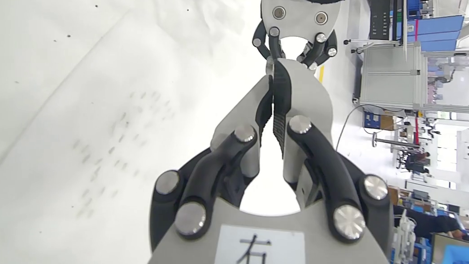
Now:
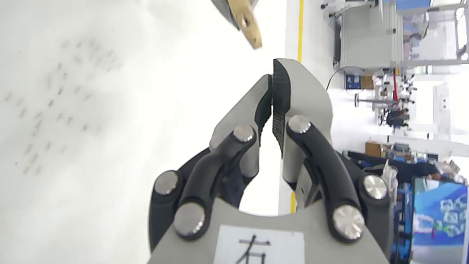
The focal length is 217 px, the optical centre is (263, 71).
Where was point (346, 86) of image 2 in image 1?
[365, 124]
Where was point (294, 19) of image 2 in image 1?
hidden
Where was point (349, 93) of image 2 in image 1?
[367, 131]
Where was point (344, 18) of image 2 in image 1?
[366, 54]
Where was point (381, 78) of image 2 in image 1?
[402, 118]
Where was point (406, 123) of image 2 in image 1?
[426, 168]
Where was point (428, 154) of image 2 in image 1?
[449, 206]
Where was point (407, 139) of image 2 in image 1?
[427, 186]
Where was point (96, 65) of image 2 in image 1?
[154, 114]
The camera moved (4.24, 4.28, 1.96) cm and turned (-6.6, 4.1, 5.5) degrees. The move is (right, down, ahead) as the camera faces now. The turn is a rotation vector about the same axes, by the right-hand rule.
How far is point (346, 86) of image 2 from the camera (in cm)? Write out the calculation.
Same point in image 1: (365, 124)
Lens distortion: small
Without the rotation = (365, 124) rotated by (6.6, -4.1, -5.5) degrees = (348, 88)
Shift in x = 348 - 346 = 2 px, too small to triangulate
Depth by eye ≈ 380.9 cm
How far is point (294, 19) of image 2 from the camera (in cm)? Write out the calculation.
Same point in image 1: hidden, so can't triangulate
Depth by eye ≈ 228.9 cm
